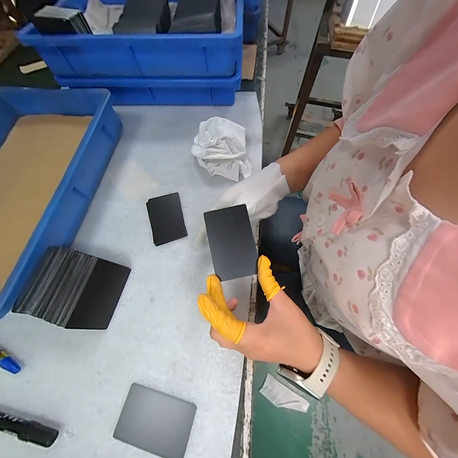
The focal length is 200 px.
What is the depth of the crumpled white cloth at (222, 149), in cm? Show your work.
Edge pixels: (222, 117), (222, 177)
Actual size ~ 10.5 cm
Apparent size = 177 - 117 = 60 px
Distance = focal length * actual size / apparent size = 200 * 10.5 / 60 = 35.0 cm
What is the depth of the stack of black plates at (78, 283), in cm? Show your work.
Edge pixels: (31, 277), (117, 305)
Actual size ~ 12.1 cm
Apparent size = sqrt((117 - 31)**2 + (305 - 277)**2) = 90 px
Distance = focal length * actual size / apparent size = 200 * 12.1 / 90 = 26.9 cm
